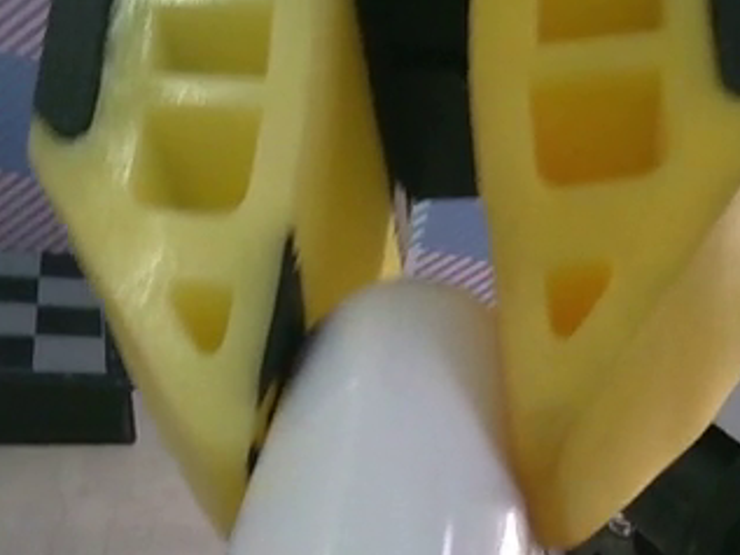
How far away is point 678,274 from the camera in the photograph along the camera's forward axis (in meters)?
0.067

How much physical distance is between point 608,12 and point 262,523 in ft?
0.171

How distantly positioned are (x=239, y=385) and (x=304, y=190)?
0.019 metres

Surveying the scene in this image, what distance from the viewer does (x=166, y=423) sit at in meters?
0.077

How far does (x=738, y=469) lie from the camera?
38.6 centimetres

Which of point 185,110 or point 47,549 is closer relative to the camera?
point 185,110

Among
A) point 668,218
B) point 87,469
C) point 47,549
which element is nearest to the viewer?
point 668,218

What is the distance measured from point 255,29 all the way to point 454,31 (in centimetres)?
4.7

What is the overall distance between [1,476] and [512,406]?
0.501 meters

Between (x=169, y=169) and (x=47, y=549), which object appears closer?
(x=169, y=169)

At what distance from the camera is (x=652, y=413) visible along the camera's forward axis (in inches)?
2.88

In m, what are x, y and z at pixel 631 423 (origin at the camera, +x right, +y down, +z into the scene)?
(0.021, 0.012, 0.071)

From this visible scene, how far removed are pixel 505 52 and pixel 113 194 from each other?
35 mm

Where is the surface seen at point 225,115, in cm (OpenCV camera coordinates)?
(-1.3, -1.4, 8.2)

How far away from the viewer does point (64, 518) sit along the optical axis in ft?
1.595

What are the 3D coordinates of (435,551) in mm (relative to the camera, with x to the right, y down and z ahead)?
(4, 18, 60)

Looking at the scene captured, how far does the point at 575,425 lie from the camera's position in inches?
2.61

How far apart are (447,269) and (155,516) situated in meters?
0.324

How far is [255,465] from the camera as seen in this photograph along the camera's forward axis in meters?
0.071

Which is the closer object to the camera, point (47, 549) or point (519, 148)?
point (519, 148)

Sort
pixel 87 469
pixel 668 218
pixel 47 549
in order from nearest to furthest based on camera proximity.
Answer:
pixel 668 218
pixel 47 549
pixel 87 469

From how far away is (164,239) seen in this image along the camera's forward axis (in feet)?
0.256

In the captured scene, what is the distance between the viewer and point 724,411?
1.311 ft
